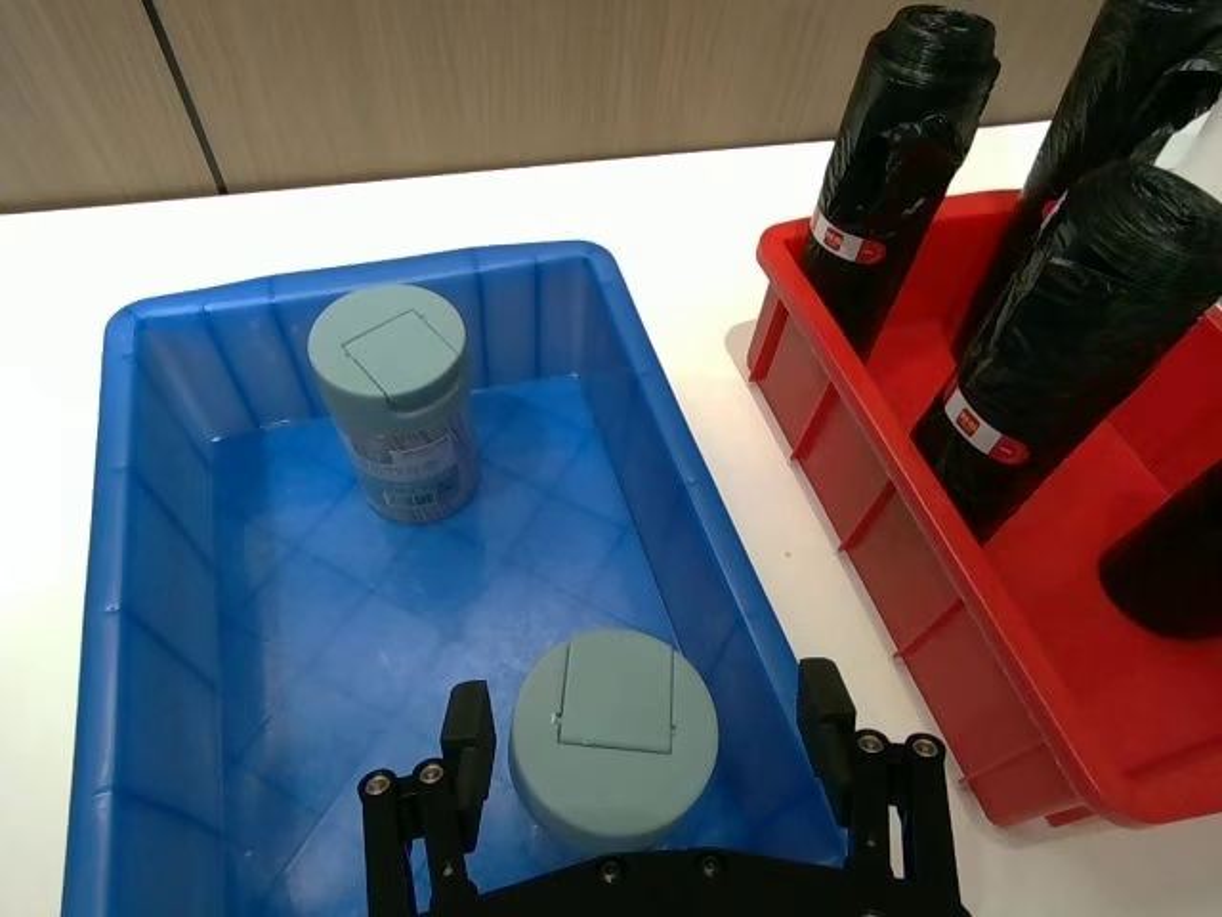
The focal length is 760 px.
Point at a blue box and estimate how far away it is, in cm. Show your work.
Position in the image: (172, 631)
Opposite edges: (84, 621), (741, 545)
Size in pixels = sqrt((741 - 84)**2 + (621 - 545)**2) = 661 px
True size ~ 17.4 cm
Depth = focal length * true size / size in pixels = 760 * 17.4 / 661 = 20.0 cm
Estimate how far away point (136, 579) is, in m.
0.20
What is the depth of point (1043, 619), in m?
0.29
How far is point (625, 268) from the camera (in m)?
0.39
